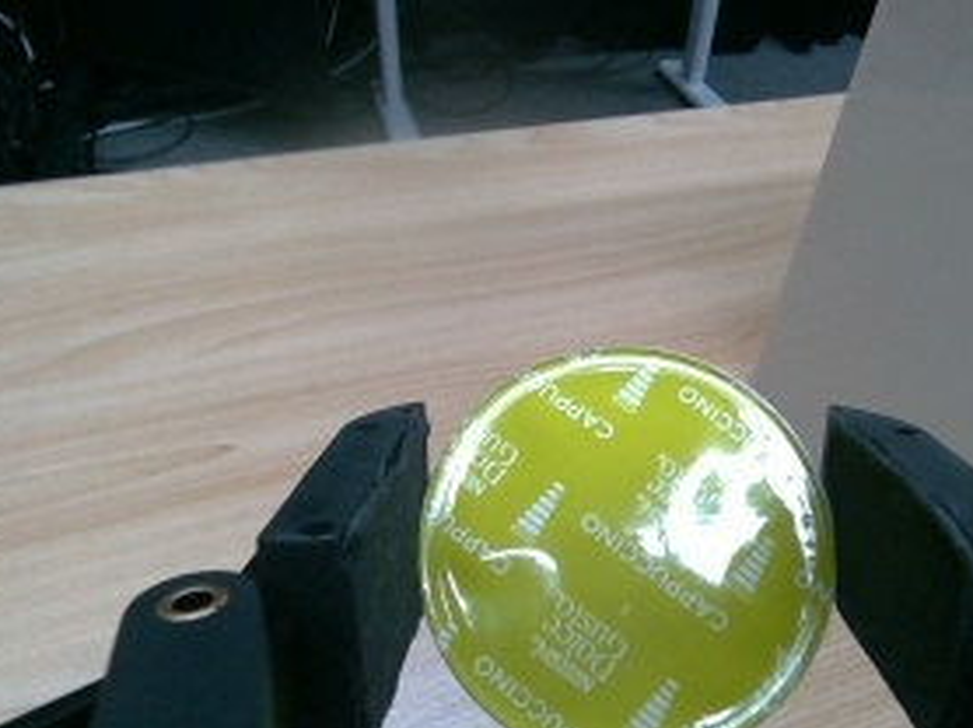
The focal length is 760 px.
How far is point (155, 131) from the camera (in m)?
1.577
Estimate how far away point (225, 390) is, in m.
0.252
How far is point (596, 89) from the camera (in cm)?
185.1
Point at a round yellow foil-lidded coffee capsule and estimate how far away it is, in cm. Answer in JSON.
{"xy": [628, 530], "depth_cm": 8.4}
